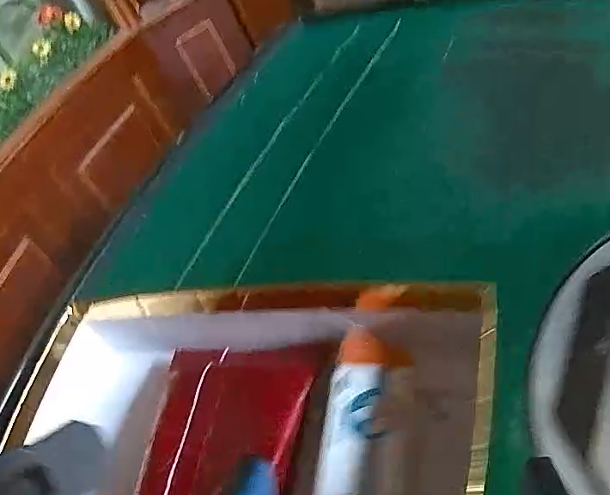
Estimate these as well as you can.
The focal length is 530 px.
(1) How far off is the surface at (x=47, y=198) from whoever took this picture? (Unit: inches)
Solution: 39.5 inches
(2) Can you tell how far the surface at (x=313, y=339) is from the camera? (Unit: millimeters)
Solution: 216 millimeters
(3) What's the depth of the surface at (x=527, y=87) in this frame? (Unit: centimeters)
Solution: 32.4 centimeters
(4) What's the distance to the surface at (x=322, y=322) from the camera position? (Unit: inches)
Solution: 8.4 inches
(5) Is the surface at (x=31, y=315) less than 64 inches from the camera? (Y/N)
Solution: Y
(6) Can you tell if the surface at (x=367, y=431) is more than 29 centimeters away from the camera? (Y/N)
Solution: N
